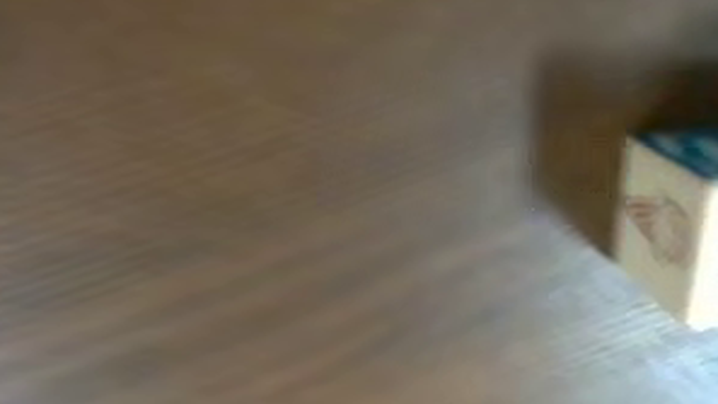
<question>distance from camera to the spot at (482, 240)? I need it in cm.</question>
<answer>16.6 centimetres from the camera.</answer>
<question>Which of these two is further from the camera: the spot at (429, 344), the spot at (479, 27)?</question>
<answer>That would be the spot at (429, 344).</answer>
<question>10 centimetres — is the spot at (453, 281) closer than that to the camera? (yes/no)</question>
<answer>No</answer>
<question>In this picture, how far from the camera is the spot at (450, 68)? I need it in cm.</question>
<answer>Close to 15.1 centimetres.</answer>
